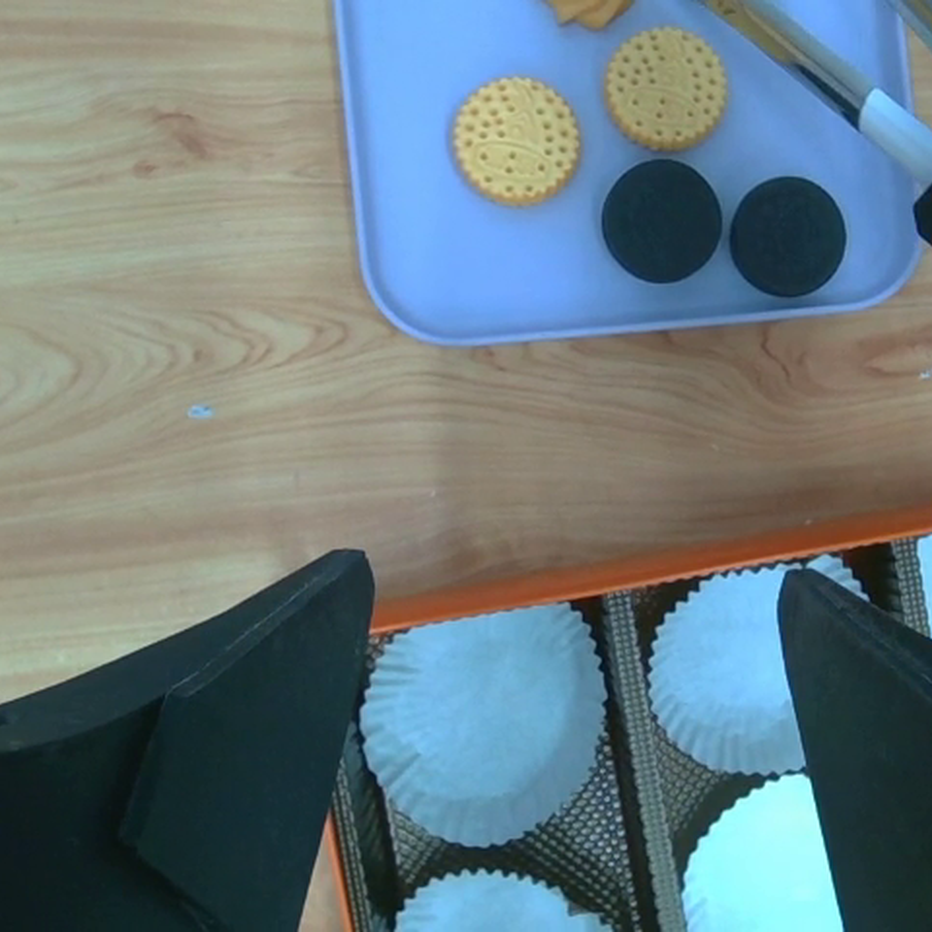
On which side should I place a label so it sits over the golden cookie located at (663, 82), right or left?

right

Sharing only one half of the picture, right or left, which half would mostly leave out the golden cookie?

left

